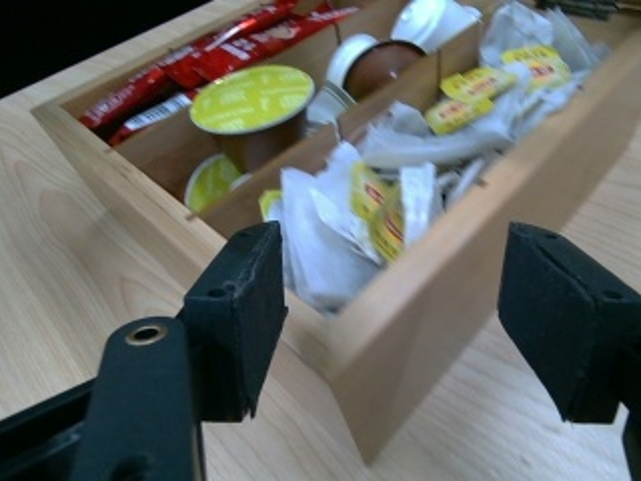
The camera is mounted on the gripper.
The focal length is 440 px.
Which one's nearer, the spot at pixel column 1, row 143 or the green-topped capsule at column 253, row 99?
green-topped capsule at column 253, row 99

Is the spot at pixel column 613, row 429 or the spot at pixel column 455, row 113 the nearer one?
spot at pixel column 613, row 429

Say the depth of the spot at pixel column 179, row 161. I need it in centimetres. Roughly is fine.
22

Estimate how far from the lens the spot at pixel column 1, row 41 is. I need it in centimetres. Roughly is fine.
60

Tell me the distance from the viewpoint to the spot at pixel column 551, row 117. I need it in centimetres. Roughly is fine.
15

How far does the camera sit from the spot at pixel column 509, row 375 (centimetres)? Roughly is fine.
17

